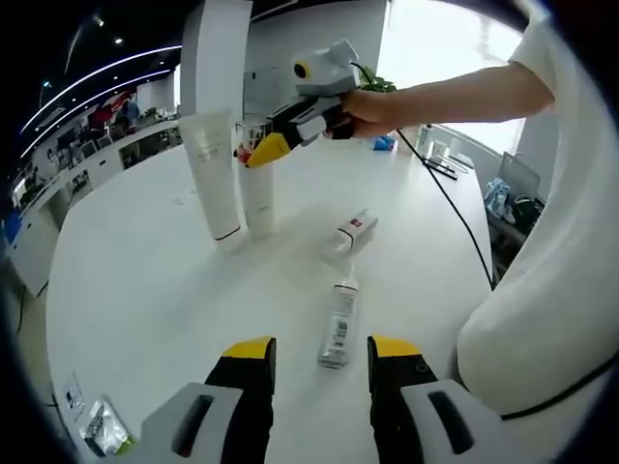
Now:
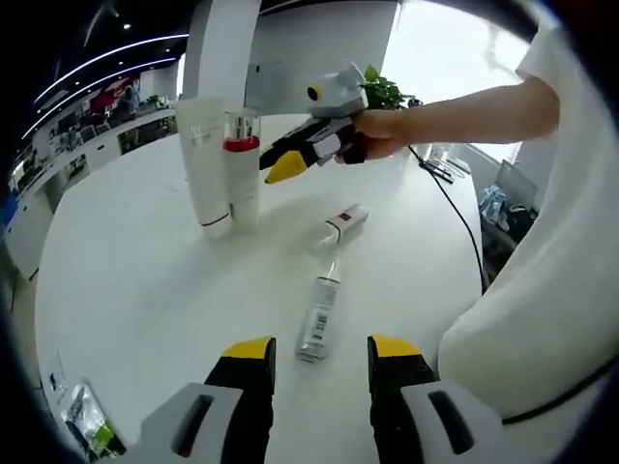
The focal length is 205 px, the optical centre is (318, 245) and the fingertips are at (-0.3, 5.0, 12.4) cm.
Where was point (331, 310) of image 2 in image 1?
[350, 317]
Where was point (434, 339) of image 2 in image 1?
[447, 337]
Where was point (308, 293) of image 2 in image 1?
[325, 301]
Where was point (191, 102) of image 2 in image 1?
[196, 118]
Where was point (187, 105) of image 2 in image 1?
[192, 121]
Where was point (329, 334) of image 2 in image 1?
[349, 341]
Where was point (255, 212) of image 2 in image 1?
[270, 223]
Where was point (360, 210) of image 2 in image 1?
[369, 215]
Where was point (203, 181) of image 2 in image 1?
[214, 196]
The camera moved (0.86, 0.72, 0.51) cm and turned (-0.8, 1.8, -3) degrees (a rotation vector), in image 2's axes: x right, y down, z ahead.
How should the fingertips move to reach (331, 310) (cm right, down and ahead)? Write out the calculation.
Match in image 1: (350, 317)
Lens distortion: small
Without the rotation = (350, 317) rotated by (0.8, -1.8, 3) degrees = (340, 315)
Parallax in x = 340 − 331 = 9 px, too small to triangulate
Depth by eye ≈ 18.5 cm
Right of the camera ≈ 1.2 cm
Down from the camera ≈ 6.1 cm
Offset = (right, down, depth) − fingertips = (1.2, 6.1, 18.5) − (-0.3, 5.0, 12.4) = (1.5, 1.1, 6.1) cm
Between the fingers? no
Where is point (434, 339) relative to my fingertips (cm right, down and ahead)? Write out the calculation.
Match in image 1: (447, 337)
Lens distortion: too large to triangulate
Depth by eye ≈ 19.7 cm
Right of the camera ≈ 13.8 cm
Down from the camera ≈ 11.3 cm
Offset = (right, down, depth) − fingertips = (13.8, 11.3, 19.7) − (-0.3, 5.0, 12.4) = (14.1, 6.3, 7.3) cm
Between the fingers? no
